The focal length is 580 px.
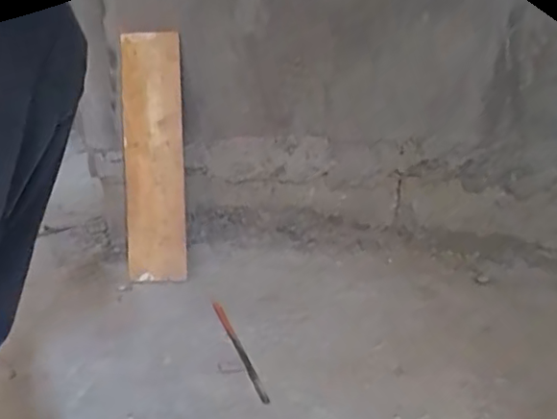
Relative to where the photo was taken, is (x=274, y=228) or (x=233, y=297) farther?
(x=274, y=228)

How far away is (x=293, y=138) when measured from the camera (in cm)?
128.9

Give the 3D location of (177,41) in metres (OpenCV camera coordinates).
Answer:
(-0.212, -0.351, 1.207)

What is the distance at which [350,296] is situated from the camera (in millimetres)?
1205

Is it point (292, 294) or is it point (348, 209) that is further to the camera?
point (348, 209)

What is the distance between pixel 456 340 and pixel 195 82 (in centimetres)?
76.1

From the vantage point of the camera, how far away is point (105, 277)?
1235 millimetres

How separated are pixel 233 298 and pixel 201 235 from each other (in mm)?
202

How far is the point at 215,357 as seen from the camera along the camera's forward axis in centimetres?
99.8

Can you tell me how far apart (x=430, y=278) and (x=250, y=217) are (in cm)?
43.1

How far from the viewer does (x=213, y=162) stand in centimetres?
131.7

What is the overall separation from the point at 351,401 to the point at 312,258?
43.9 centimetres

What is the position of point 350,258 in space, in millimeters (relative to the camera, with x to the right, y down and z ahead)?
(171, 116, 1381)

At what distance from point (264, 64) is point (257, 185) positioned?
271mm

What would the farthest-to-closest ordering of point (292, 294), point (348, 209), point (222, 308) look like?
point (348, 209) → point (292, 294) → point (222, 308)

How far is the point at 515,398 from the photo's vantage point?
93.4 cm

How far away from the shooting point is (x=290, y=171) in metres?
1.315

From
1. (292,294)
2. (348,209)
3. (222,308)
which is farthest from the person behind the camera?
(348,209)

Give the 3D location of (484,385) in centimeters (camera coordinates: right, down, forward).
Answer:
(34.5, 29.5, 96.4)

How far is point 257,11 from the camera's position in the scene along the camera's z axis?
4.051 ft

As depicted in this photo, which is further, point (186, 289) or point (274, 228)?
point (274, 228)

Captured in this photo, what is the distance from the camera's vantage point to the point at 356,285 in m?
1.246

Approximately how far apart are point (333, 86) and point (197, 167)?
35.7cm
